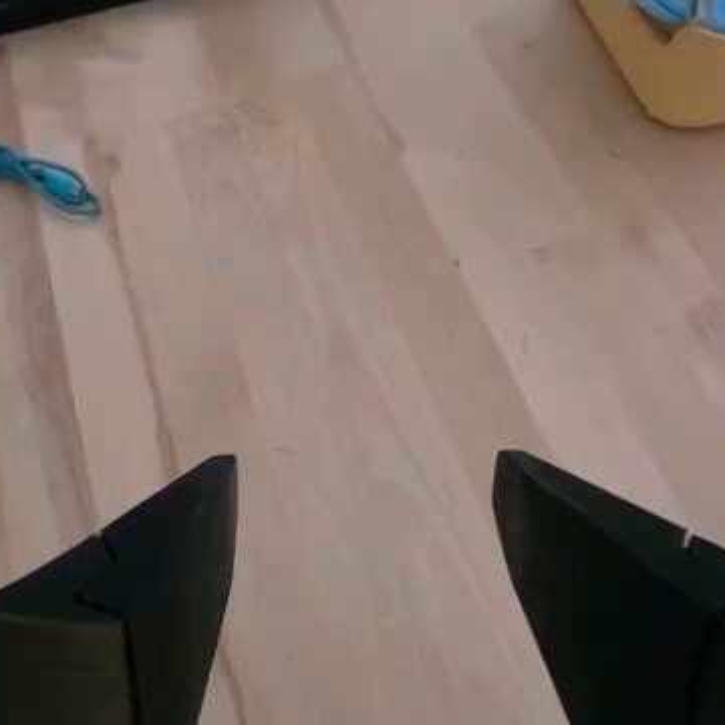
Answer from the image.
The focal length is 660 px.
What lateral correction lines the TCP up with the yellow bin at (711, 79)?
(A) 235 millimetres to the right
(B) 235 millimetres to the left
(A) 235 millimetres to the right

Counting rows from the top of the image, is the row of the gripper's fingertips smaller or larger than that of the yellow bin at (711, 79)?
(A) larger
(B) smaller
(A) larger

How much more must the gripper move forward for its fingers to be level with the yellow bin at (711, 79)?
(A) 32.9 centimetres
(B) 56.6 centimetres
(A) 32.9 centimetres

